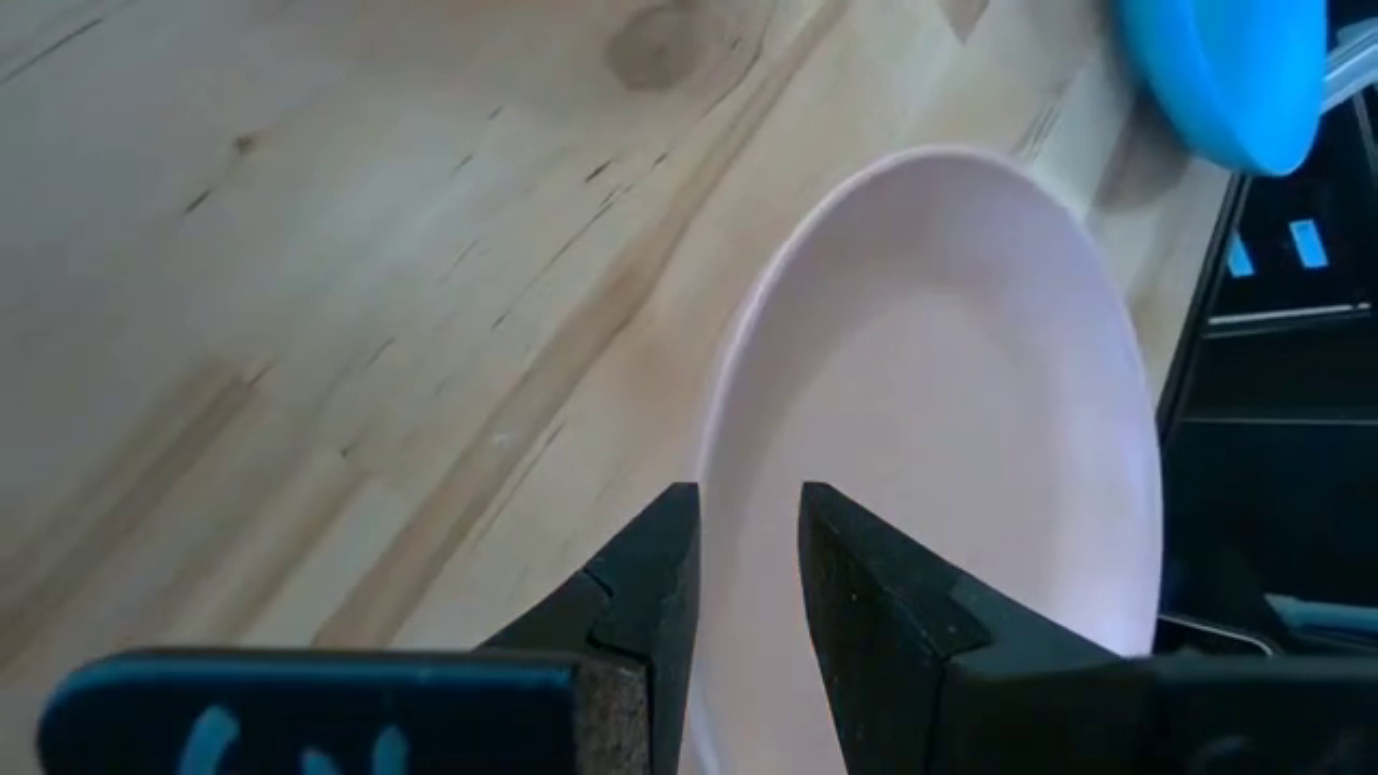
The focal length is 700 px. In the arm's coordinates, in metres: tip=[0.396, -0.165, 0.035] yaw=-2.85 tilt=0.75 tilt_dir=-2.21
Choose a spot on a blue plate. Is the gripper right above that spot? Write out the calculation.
Blue plate: pixel (1228, 54)
Going straight down, the gripper lands at: (615, 498)
Gap right in the picture: about 0.325 m
Gap up in the picture: about 0.196 m
Picture right, in the arm's axes = (cos(yaw), sin(yaw)) = (cos(-2.85), sin(-2.85)) = (-0.958, -0.287)
Picture up, in the arm's axes = (-sin(yaw), cos(yaw)) = (0.287, -0.958)
Move = gap right * picture right + gap up * picture up = 0.325 * (-0.958, -0.287) + 0.196 * (0.287, -0.958) = (-0.255, -0.281) m
Goal = tip + move = (0.396, -0.165) + (-0.255, -0.281) = (0.141, -0.446) m
Length of the move = sqrt((-0.255)^2 + (-0.281)^2) = 0.379 m
Lined up (within 0.02 m)? 0.379 >= 0.02, so no
